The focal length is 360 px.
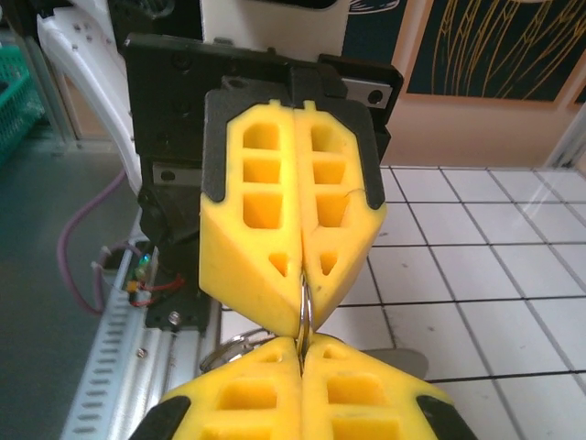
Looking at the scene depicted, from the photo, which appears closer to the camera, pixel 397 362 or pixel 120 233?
pixel 397 362

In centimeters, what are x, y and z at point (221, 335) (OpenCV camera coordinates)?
(-8.1, 12.7, 40.9)

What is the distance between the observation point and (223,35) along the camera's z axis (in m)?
0.126

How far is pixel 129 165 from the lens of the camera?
0.372 m

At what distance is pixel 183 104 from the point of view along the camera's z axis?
0.124 metres

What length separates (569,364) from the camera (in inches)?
16.40

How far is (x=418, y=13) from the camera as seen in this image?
1.919 ft

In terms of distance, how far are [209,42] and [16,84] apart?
64.0cm

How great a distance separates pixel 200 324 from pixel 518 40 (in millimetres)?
698

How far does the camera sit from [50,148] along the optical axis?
2.102ft

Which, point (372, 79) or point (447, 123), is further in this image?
point (447, 123)

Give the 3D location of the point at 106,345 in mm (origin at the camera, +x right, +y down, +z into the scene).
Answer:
(-201, 131, 388)

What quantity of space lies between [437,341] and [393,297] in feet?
0.239

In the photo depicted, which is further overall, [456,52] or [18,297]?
[456,52]

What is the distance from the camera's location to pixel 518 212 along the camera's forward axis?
0.620 meters

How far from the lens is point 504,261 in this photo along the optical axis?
0.529m

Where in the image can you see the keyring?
(305, 316)

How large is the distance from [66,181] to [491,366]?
65.7cm
